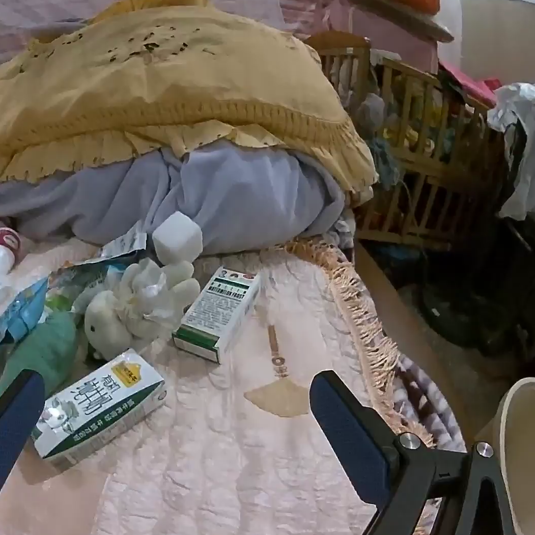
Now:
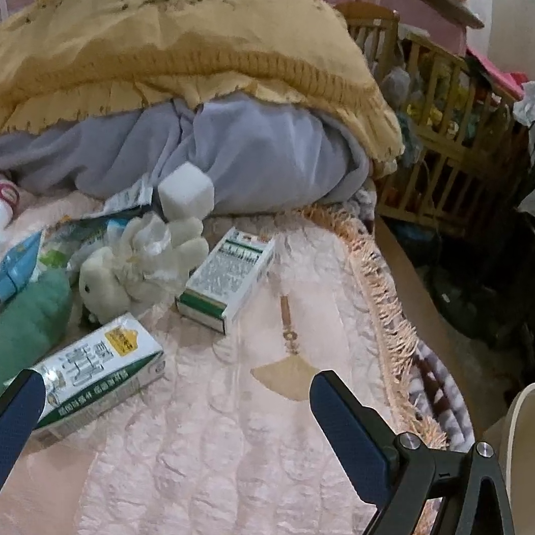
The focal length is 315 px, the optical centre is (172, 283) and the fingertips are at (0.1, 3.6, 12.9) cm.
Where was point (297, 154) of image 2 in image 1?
[276, 194]
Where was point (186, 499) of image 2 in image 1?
[192, 509]
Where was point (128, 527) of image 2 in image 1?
out of view
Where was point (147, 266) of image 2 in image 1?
[145, 306]
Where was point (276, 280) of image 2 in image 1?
[263, 311]
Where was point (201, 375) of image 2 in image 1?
[199, 401]
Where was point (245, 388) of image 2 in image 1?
[240, 409]
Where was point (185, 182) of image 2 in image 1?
[175, 230]
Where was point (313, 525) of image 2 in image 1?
[311, 525]
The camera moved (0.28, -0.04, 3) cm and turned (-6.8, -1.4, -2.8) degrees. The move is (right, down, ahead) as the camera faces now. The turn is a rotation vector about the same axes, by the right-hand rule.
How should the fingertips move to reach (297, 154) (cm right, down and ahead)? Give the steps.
In image 1: (276, 194)
Lens distortion: too large to triangulate
Estimated depth ≈ 28.9 cm
Right of the camera ≈ 12.9 cm
Down from the camera ≈ -13.4 cm
Offset = (right, down, depth) - fingertips = (12.9, -13.4, 28.9) - (0.1, 3.6, 12.9) = (12.8, -17.0, 16.0) cm
Between the fingers? no
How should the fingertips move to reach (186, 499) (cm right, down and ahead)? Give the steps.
In image 1: (192, 509)
Lens distortion: too large to triangulate
Estimated depth ≈ 16.5 cm
Right of the camera ≈ 0.9 cm
Down from the camera ≈ 13.6 cm
Offset = (right, down, depth) - fingertips = (0.9, 13.6, 16.5) - (0.1, 3.6, 12.9) = (0.8, 10.0, 3.6) cm
Between the fingers? no
